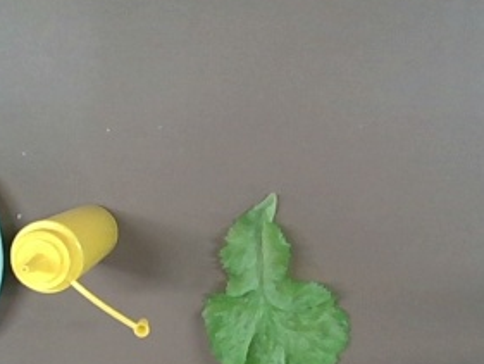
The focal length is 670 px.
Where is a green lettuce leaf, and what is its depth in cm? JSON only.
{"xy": [278, 328], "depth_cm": 56.5}
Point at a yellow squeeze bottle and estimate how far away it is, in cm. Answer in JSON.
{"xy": [55, 249], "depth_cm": 41.8}
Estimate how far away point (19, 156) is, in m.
0.557
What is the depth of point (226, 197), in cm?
55.9
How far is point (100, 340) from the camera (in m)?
0.583
